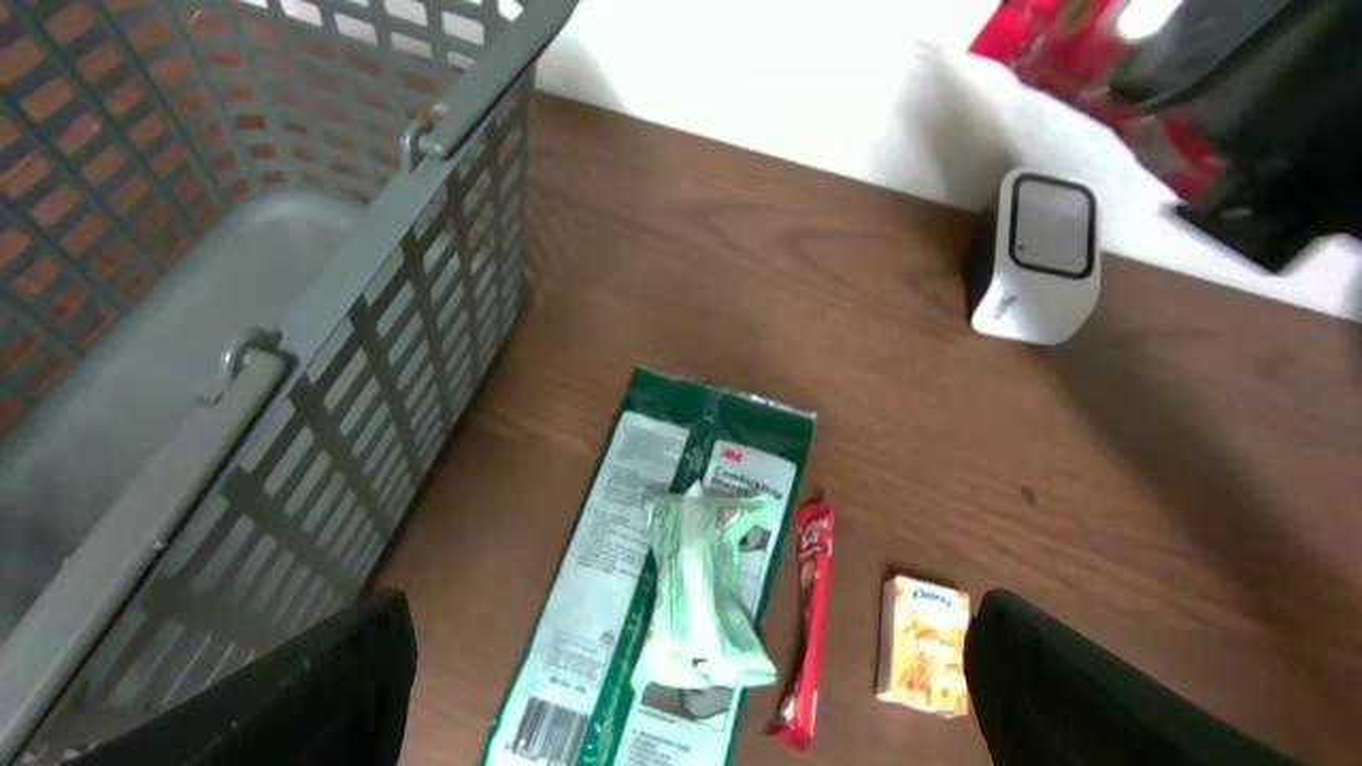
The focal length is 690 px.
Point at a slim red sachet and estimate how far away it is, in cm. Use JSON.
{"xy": [792, 726], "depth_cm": 40.0}
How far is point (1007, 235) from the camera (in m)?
0.550
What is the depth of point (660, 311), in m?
0.561
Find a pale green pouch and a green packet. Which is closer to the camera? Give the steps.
Pale green pouch: pixel (703, 647), depth ≈ 39.0 cm
Green packet: pixel (707, 435), depth ≈ 49.6 cm
Comparison: 39.0 < 49.6
Closer to the camera: pale green pouch
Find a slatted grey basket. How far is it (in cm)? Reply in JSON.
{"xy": [267, 147], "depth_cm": 49.9}
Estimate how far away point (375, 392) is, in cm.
29.1
